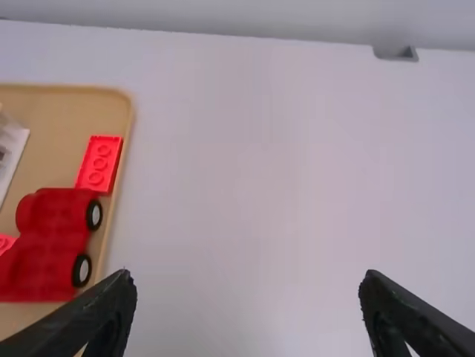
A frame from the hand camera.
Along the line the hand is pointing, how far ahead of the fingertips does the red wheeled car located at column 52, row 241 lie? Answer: Around 11.6 centimetres
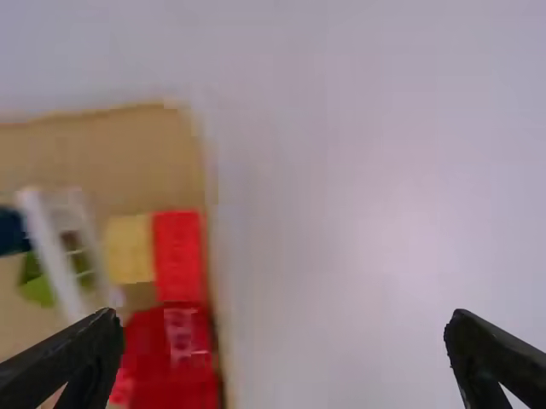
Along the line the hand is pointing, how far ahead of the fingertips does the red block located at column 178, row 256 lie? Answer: Around 12.4 centimetres
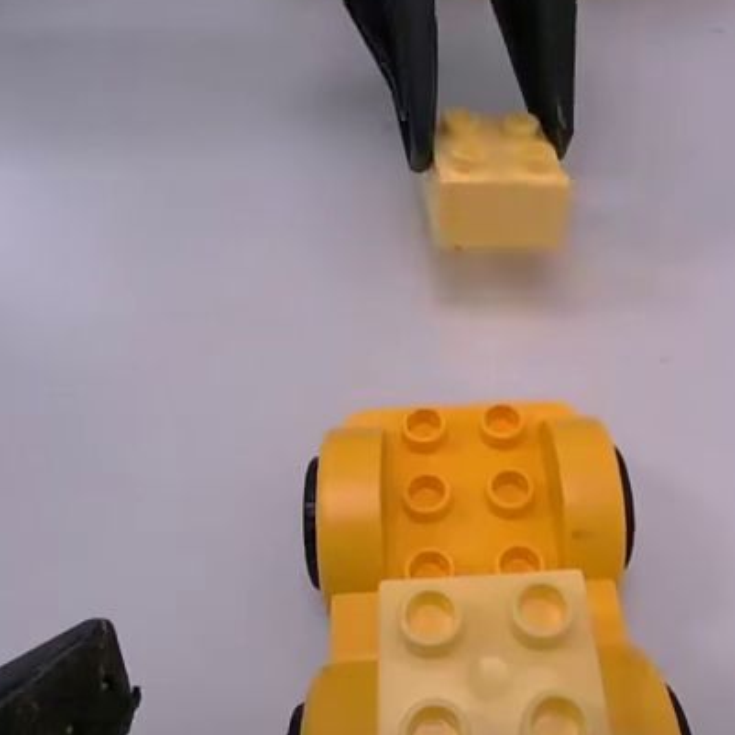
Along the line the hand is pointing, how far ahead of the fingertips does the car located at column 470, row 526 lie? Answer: Around 4.2 centimetres
